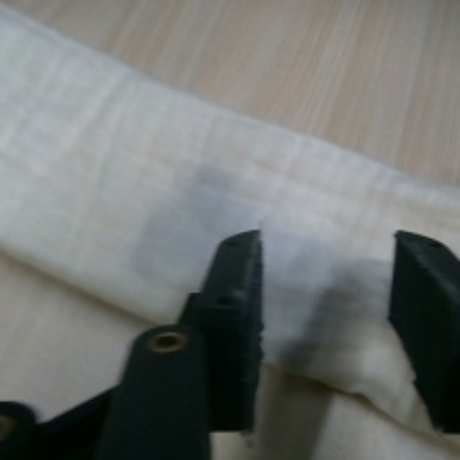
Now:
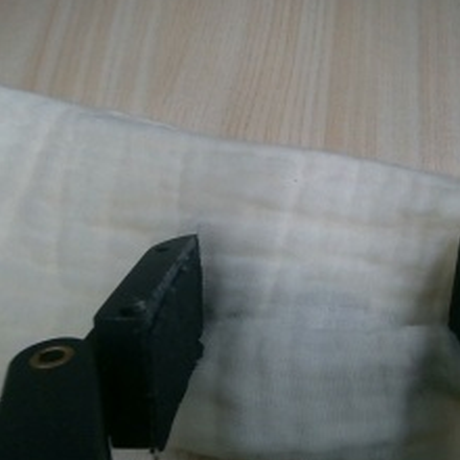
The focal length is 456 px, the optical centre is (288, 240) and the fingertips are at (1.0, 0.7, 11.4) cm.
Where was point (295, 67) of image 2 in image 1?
[313, 79]
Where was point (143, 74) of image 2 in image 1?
[194, 60]
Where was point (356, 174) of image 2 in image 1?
[338, 157]
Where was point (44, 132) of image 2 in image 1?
[112, 83]
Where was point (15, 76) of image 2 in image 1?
[97, 42]
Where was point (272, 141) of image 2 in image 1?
[285, 123]
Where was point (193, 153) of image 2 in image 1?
[220, 118]
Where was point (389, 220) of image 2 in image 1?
[356, 193]
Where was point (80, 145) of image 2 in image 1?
[138, 97]
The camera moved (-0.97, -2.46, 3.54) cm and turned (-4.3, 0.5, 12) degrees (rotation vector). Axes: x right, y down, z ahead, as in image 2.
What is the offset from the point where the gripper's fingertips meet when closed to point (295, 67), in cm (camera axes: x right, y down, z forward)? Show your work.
In image 1: (313, 79)
Lens distortion: small
With the camera's turn undone = (313, 79) rotated by (4.3, -0.5, -12) degrees = (271, 38)
Disparity in y = 38 - 67 = -29 px
Pixels from centre = 38 - 240 = -202 px
Depth = (focal length * move down - pixels from centre * move ahead) / disparity = (456 * (-2.46) - (-202) * 3.54) / (-29) = (-1121.76 - (-715.08)) / (-29) = -406.68 / (-29) = 14.0 cm
Right of the camera = (x - centre x) * depth / focal length = (295 - 288) * 14.0 / 456 = 0.2 cm
Down from the camera = (y - centre y) * depth / focal length = (67 - 240) * 14.0 / 456 = -5.3 cm
From the fingertips = (right, down, depth) - fingertips = (0.2, -5.3, 14.0) - (1.0, 0.7, 11.4) = (-0.8, -6.0, 2.6) cm
Between the fingers? no
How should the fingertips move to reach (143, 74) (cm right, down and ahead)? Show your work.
In image 1: (194, 60)
Lens distortion: small
With the camera's turn undone = (194, 60) rotated by (4.3, -0.5, -12) degrees = (147, 44)
Disparity in y = 44 - 74 = -30 px
Pixels from centre = 44 - 240 = -196 px
Depth = (focal length * move down - pixels from centre * move ahead) / disparity = (456 * (-2.46) - (-196) * 3.54) / (-30) = (-1121.76 - (-693.84)) / (-30) = -427.92 / (-30) = 14.3 cm
Right of the camera = (x - centre x) * depth / focal length = (143 - 288) * 14.3 / 456 = -4.5 cm
Down from the camera = (y - centre y) * depth / focal length = (74 - 240) * 14.3 / 456 = -5.2 cm
From the fingertips = (right, down, depth) - fingertips = (-4.5, -5.2, 14.3) - (1.0, 0.7, 11.4) = (-5.5, -5.9, 2.9) cm
Between the fingers? no
